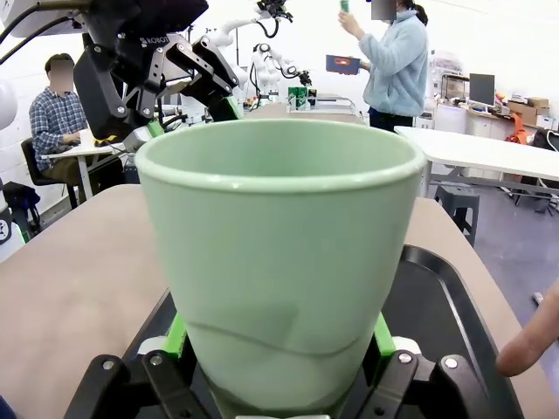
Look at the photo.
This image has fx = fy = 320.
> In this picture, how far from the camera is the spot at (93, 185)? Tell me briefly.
Close to 1.75 m.
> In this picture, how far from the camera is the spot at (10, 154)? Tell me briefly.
Close to 1.96 m.
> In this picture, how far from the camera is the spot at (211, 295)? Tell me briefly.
Close to 0.07 m.
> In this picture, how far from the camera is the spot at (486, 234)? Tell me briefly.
Close to 2.21 m.
